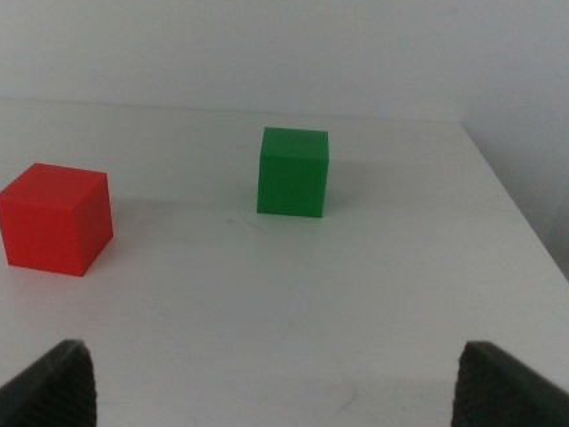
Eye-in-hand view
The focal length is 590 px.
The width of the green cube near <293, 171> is 2.0 in.
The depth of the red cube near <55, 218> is 14.4 in.
